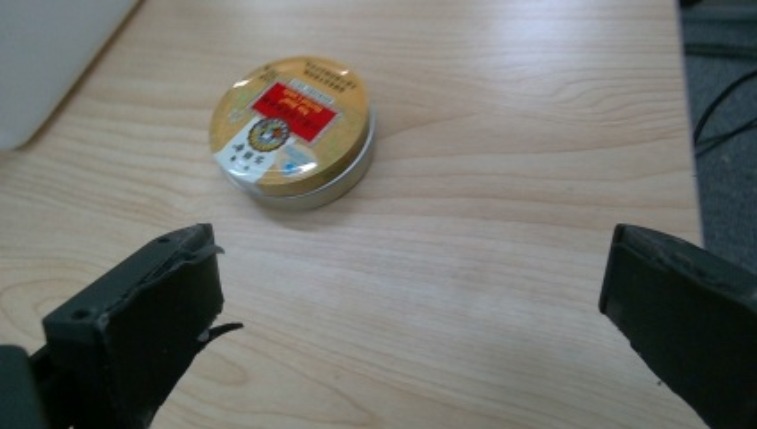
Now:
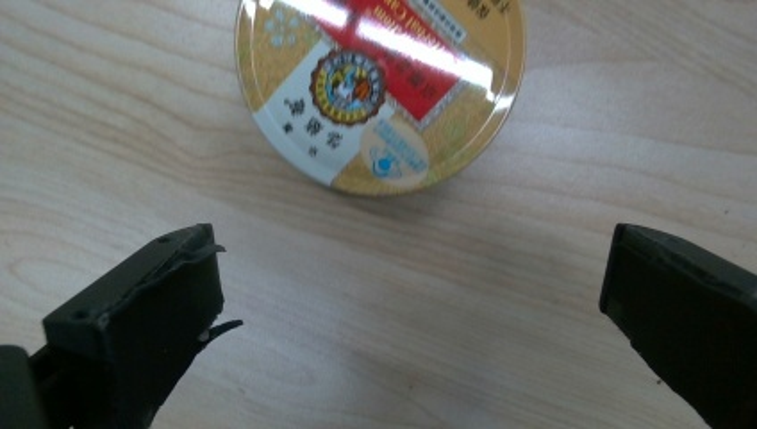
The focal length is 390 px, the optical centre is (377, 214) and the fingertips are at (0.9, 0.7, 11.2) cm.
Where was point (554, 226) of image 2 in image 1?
[438, 218]
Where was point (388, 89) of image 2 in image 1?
[292, 130]
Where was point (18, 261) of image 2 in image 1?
[43, 301]
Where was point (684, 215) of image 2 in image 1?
[537, 195]
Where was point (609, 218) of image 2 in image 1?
[480, 207]
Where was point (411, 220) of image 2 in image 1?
[327, 230]
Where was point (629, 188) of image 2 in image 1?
[487, 185]
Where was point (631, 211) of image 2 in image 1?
[494, 200]
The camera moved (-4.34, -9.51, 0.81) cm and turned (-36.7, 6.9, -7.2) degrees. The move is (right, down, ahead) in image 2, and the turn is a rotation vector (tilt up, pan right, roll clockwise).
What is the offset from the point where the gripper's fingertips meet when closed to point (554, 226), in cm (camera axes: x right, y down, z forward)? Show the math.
Same point in image 1: (438, 218)
Lens distortion: small
Corrected for the turn = (438, 218) rotated by (36.7, -6.9, 7.2) degrees = (415, -61)
Shift in y = -61 − 226 = -287 px
Pixels from centre = -61 − 214 = -275 px
Depth = (focal length × move down − pixels from centre × move ahead) ÷ shift = (390 × (-9.51) − (-275) × 0.81) ÷ (-287) = (-3708.9 − (-222.75)) ÷ (-287) = -3486.15 ÷ (-287) = 12.1 cm
Right of the camera = (x − centre x) × depth ÷ focal length = (554 − 377) × 12.1 ÷ 390 = 5.5 cm
Down from the camera = (y − centre y) × depth ÷ focal length = (226 − 214) × 12.1 ÷ 390 = 0.4 cm
Offset = (right, down, depth) − fingertips = (5.5, 0.4, 12.1) − (0.9, 0.7, 11.2) = (4.6, -0.3, 0.9) cm
Between the fingers? maybe
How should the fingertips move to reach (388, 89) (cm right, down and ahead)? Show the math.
Same point in image 1: (292, 130)
Lens distortion: small
Corrected for the turn = (292, 130) rotated by (36.7, -6.9, 7.2) degrees = (221, -271)
Shift in y = -271 − 89 = -360 px
Pixels from centre = -271 − 214 = -485 px
Depth = (focal length × move down − pixels from centre × move ahead) ÷ shift = (390 × (-9.51) − (-485) × 0.81) ÷ (-360) = (-3708.9 − (-392.85)) ÷ (-360) = -3316.05 ÷ (-360) = 9.2 cm
Right of the camera = (x − centre x) × depth ÷ focal length = (388 − 377) × 9.2 ÷ 390 = 0.3 cm
Down from the camera = (y − centre y) × depth ÷ focal length = (89 − 214) × 9.2 ÷ 390 = -2.9 cm
Offset = (right, down, depth) − fingertips = (0.3, -2.9, 9.2) − (0.9, 0.7, 11.2) = (-0.6, -3.6, -2.0) cm
Between the fingers? no
